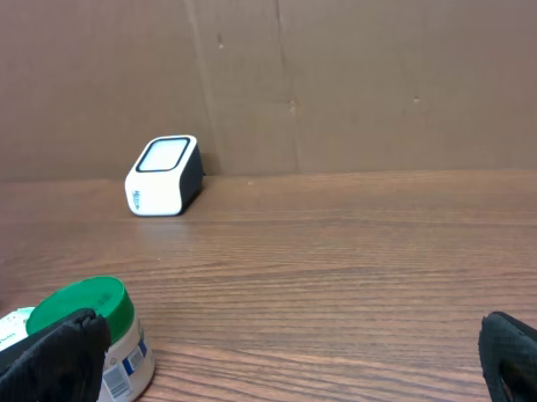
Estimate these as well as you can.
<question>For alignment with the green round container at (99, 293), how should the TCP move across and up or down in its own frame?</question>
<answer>5.9 in to the left, then 4.4 in down</answer>
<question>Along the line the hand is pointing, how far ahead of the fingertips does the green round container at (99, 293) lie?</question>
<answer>~5.8 in</answer>
